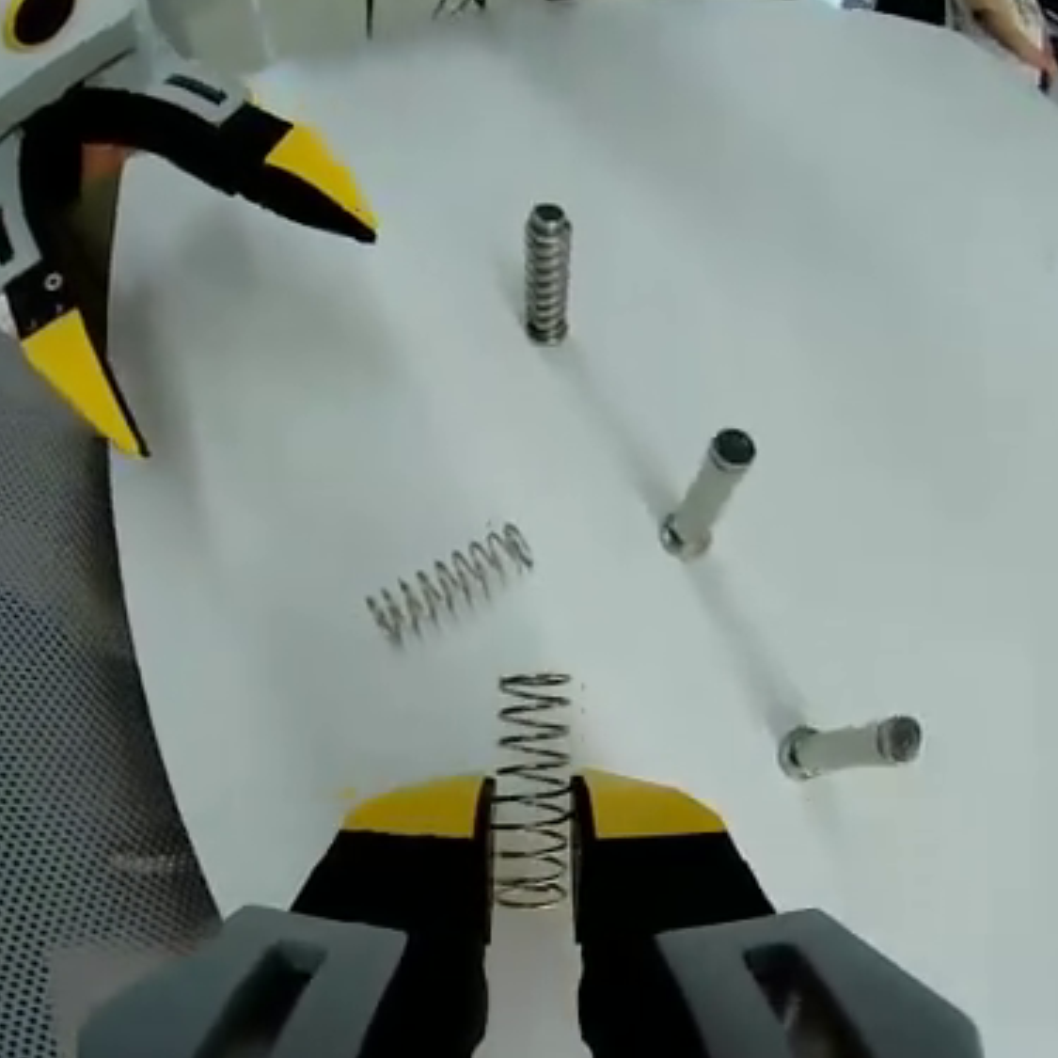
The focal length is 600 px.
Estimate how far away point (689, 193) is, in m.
0.268
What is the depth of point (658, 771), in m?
0.161
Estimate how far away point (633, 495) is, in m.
0.198
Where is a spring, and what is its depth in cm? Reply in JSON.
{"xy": [413, 605], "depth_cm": 18.5}
